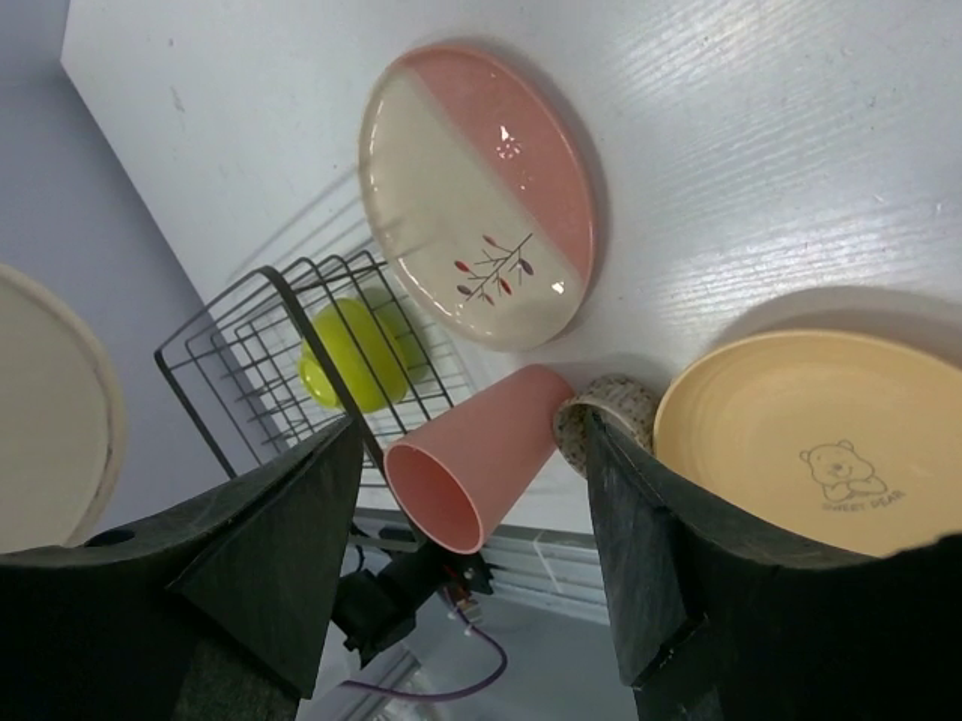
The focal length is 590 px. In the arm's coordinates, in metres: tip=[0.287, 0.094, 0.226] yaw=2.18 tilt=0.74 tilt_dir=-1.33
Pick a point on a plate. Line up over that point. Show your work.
Plate: pixel (475, 191)
Where the gripper would land: (777, 194)
Error right in the image ≈ -0.184 m
Error up in the image ≈ -0.040 m
Image right, in the arm's axes = (cos(yaw), sin(yaw)) = (cos(2.18), sin(2.18)) = (-0.572, 0.820)
Image up, in the arm's axes = (-sin(yaw), cos(yaw)) = (-0.820, -0.572)
Move = error right * image right + error up * image up = -0.184 * (-0.572, 0.820) + (-0.040) * (-0.820, -0.572) = (0.138, -0.128) m
Goal = tip + move = (0.287, 0.094) + (0.138, -0.128) = (0.425, -0.034) m
Distance to move = sqrt(0.138^2 + (-0.128)^2) = 0.188 m
Lined up to begin with (within 0.02 m)? 0.188 >= 0.02, so no
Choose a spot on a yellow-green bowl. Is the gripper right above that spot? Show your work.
Yellow-green bowl: pixel (366, 326)
Where the gripper would land: (777, 194)
Error right in the image ≈ -0.285 m
Error up in the image ≈ -0.174 m
Image right, in the arm's axes = (cos(yaw), sin(yaw)) = (cos(2.18), sin(2.18)) = (-0.572, 0.820)
Image up, in the arm's axes = (-sin(yaw), cos(yaw)) = (-0.820, -0.572)
Move = error right * image right + error up * image up = -0.285 * (-0.572, 0.820) + (-0.174) * (-0.820, -0.572) = (0.306, -0.134) m
Goal = tip + move = (0.287, 0.094) + (0.306, -0.134) = (0.593, -0.040) m
Distance to move = sqrt(0.306^2 + (-0.134)^2) = 0.334 m
Lined up (within 0.02 m)? 0.334 >= 0.02, so no
